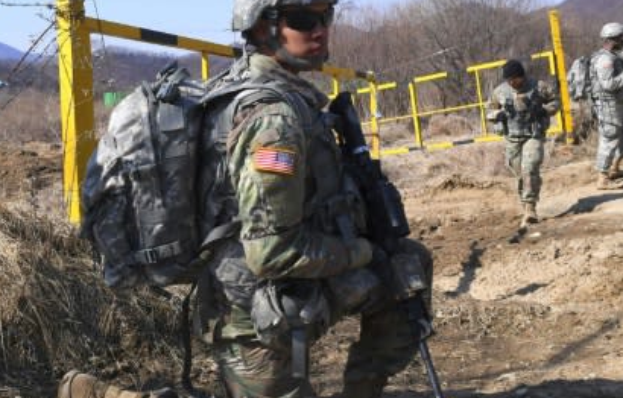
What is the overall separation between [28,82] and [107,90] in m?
0.82

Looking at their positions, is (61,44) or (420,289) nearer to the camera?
(420,289)

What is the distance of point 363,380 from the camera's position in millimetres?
3286

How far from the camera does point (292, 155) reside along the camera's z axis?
8.75 feet

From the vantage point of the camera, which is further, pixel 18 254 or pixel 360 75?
pixel 360 75

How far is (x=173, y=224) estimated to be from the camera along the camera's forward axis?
2.95 meters

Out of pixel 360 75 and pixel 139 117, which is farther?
pixel 360 75

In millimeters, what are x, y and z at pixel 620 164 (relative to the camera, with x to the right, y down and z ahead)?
(3743, -418, 11097)

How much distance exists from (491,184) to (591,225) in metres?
2.83

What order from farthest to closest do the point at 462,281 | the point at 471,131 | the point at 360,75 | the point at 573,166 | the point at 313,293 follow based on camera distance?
the point at 471,131
the point at 573,166
the point at 360,75
the point at 462,281
the point at 313,293

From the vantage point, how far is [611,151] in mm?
9868

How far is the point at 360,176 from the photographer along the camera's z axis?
318 cm

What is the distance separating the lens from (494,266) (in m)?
7.07

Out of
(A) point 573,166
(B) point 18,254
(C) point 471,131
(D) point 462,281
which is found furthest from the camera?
(C) point 471,131

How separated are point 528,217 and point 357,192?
5.62 meters

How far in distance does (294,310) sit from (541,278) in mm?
4145

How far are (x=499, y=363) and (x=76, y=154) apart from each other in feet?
7.97

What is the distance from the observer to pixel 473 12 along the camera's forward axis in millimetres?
23101

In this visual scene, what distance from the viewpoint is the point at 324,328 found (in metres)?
2.96

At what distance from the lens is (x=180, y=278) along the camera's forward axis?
305cm

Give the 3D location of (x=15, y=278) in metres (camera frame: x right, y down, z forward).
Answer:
(-1.37, 0.37, 3.92)

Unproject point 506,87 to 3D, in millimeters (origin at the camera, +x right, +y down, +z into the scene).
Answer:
(1884, -1089, 8733)

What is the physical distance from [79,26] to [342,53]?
845 inches
